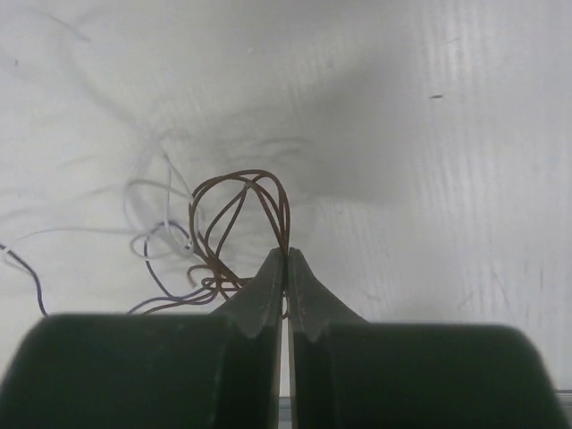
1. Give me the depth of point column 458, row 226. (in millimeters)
185 mm
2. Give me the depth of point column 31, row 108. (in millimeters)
208 mm
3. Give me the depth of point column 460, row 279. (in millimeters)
197 mm
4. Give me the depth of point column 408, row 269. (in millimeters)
201 mm
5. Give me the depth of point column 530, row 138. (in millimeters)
161 mm
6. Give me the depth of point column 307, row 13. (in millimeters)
159 mm
